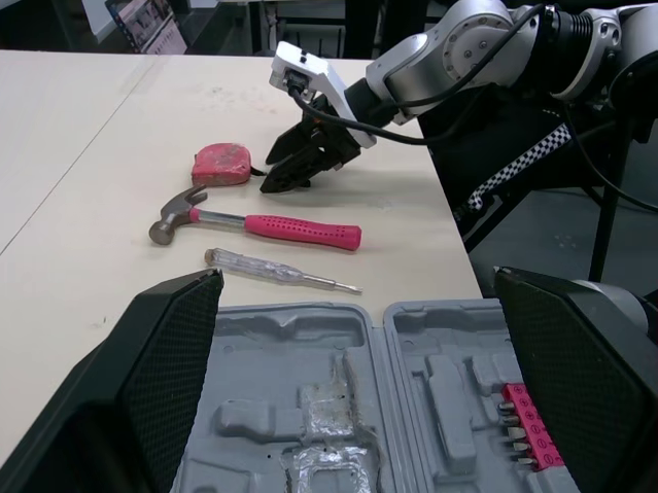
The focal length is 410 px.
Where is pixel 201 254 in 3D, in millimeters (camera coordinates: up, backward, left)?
(-7, -344, 108)

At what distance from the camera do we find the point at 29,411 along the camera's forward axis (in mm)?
247

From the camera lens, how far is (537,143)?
83.5cm

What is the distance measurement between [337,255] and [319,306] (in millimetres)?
73

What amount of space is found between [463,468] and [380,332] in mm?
93

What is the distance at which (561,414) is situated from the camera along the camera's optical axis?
0.07 m

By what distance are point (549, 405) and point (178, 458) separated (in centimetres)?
7.1

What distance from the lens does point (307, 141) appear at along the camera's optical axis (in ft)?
1.24

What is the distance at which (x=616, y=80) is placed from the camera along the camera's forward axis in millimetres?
306

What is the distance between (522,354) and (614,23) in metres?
0.32

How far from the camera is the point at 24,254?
34.5 centimetres

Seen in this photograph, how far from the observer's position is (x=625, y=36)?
299 millimetres

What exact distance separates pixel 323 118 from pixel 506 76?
15.1 cm

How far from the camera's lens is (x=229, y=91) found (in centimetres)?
58.2

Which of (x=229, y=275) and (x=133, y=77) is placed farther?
(x=133, y=77)

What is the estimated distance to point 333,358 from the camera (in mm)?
266

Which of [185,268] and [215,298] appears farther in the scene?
[185,268]

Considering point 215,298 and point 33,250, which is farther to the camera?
point 33,250

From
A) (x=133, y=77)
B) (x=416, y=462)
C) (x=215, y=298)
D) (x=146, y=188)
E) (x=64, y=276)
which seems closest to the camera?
(x=215, y=298)

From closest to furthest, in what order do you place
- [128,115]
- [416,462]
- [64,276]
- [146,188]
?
[416,462]
[64,276]
[146,188]
[128,115]

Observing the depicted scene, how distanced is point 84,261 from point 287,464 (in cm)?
24.3

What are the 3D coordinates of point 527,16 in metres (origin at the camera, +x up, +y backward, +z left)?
(0.165, -0.288, -0.143)

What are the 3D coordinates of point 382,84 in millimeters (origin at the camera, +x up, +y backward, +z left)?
(139, -347, -46)
